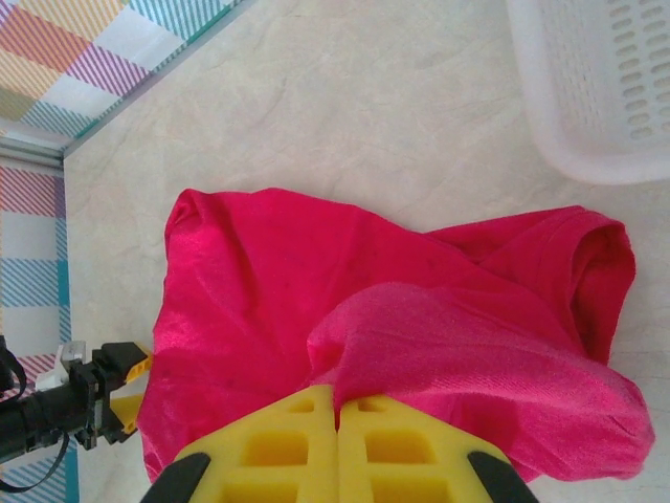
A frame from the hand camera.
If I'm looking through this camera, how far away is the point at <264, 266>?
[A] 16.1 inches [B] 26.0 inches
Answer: A
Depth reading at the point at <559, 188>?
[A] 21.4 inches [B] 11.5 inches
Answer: B
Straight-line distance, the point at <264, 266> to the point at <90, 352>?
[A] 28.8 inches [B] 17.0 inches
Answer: B
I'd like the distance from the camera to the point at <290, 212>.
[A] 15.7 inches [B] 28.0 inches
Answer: A
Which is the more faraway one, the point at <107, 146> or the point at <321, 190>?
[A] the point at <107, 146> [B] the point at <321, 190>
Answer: A
